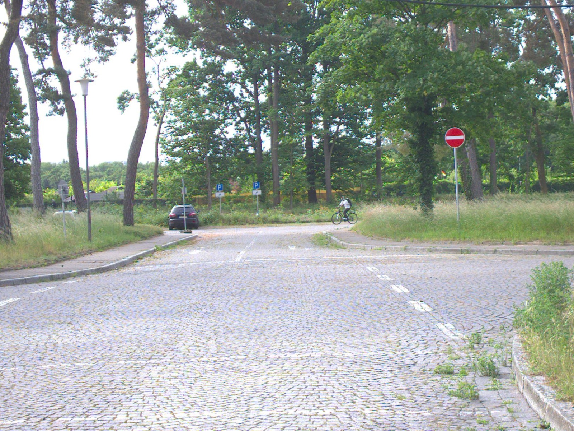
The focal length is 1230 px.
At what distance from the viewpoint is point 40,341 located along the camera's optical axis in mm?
13932

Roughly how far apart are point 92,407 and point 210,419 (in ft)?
3.68

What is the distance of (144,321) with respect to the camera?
51.1 feet

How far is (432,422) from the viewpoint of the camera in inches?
330

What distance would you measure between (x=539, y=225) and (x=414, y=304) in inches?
685

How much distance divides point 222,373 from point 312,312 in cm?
528

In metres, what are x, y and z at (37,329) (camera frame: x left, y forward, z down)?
(3.05, 15.04, 1.39)

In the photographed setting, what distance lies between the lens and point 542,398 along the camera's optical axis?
848 cm

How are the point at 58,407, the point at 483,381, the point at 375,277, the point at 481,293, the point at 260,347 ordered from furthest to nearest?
the point at 375,277, the point at 481,293, the point at 260,347, the point at 483,381, the point at 58,407

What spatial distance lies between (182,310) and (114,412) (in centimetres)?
799

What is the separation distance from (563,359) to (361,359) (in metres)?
2.47

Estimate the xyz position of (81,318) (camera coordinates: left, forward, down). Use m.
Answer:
(2.74, 16.47, 1.36)

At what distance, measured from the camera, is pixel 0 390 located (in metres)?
10.3

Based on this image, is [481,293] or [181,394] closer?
[181,394]

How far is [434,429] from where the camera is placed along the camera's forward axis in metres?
8.15

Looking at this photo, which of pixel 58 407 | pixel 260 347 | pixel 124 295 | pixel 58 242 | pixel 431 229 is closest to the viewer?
pixel 58 407

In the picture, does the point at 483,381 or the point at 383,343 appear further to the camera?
the point at 383,343

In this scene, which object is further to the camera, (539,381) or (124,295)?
(124,295)

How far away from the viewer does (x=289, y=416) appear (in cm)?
857

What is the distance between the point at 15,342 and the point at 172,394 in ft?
16.2

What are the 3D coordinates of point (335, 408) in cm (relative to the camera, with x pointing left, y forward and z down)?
(-35, 884, 138)

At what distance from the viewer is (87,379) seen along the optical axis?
10.7 meters

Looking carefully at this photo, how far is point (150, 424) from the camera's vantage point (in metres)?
8.33
